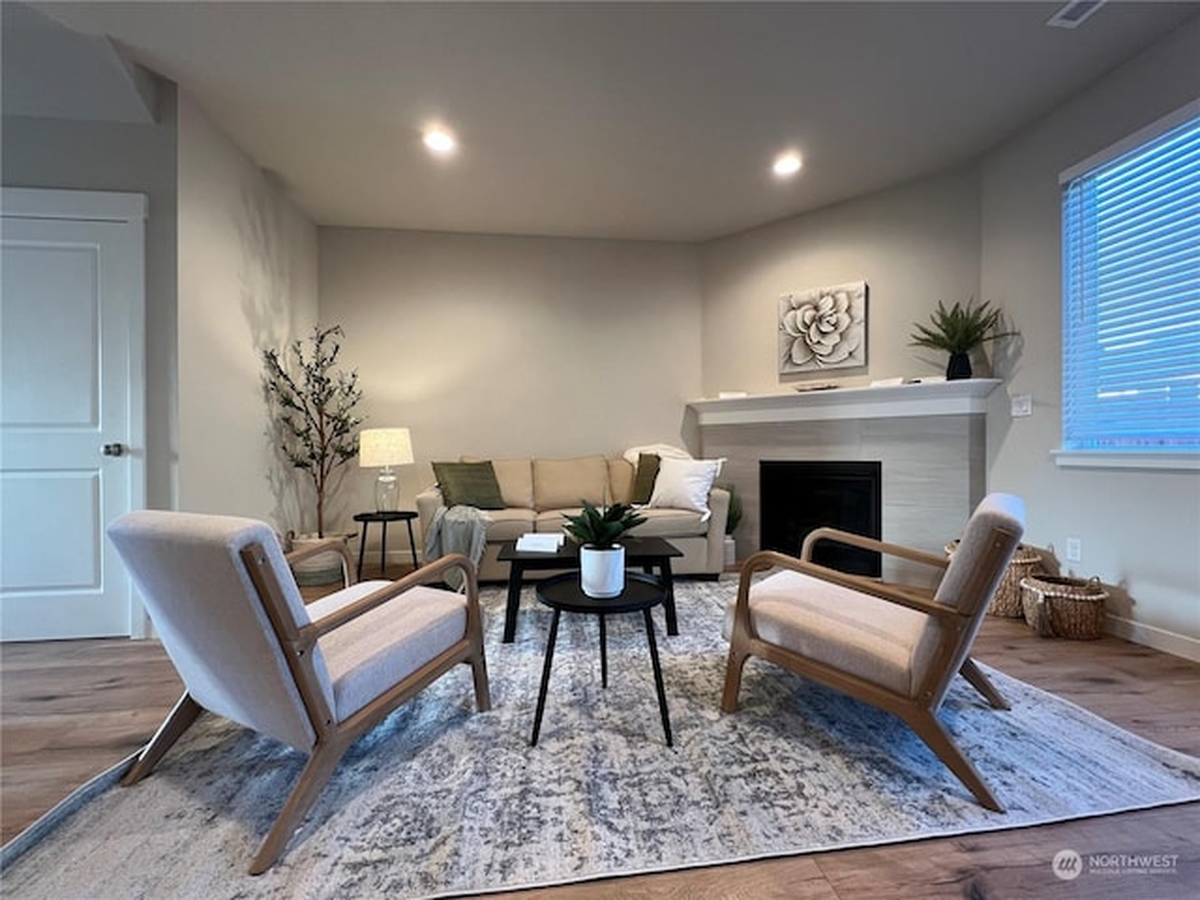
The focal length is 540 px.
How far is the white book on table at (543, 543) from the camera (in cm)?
278.8
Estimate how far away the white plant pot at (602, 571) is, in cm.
191.8
